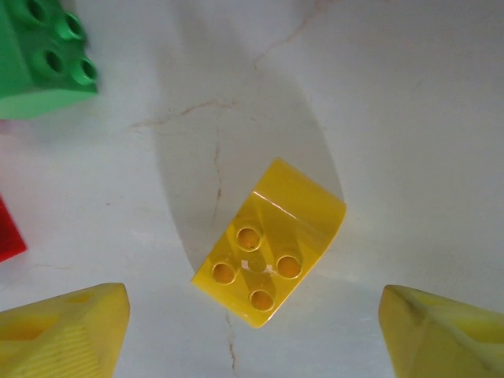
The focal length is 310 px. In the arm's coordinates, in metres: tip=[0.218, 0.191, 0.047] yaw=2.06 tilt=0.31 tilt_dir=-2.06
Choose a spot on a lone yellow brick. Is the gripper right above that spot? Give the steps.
Lone yellow brick: at (269, 252)
Where the gripper would land: (261, 279)
Gap right in the picture ~ 0.003 m
Gap up in the picture ~ 0.010 m
Picture right, in the arm's axes = (cos(yaw), sin(yaw)) = (cos(2.06), sin(2.06)) = (-0.470, 0.883)
Picture up, in the arm's axes = (-sin(yaw), cos(yaw)) = (-0.883, -0.470)
Move = gap right * picture right + gap up * picture up = 0.003 * (-0.470, 0.883) + 0.010 * (-0.883, -0.470) = (-0.010, -0.002) m
New position = tip + move = (0.218, 0.191) + (-0.010, -0.002) = (0.208, 0.189) m
Distance to move = sqrt((-0.010)**2 + (-0.002)**2) = 0.010 m
Lined up (within 0.02 m)? 0.010 < 0.02, so yes
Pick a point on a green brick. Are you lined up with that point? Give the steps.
Green brick: at (43, 55)
Where the gripper would land: (261, 279)
Gap right in the picture ~ -0.069 m
Gap up in the picture ~ 0.073 m
Picture right, in the arm's axes = (cos(yaw), sin(yaw)) = (cos(2.06), sin(2.06)) = (-0.470, 0.883)
Picture up, in the arm's axes = (-sin(yaw), cos(yaw)) = (-0.883, -0.470)
Move = gap right * picture right + gap up * picture up = -0.069 * (-0.470, 0.883) + 0.073 * (-0.883, -0.470) = (-0.032, -0.095) m
New position = tip + move = (0.218, 0.191) + (-0.032, -0.095) = (0.186, 0.096) m
Distance to move = sqrt((-0.032)**2 + (-0.095)**2) = 0.100 m
Lined up (within 0.02 m)? 0.100 >= 0.02, so no
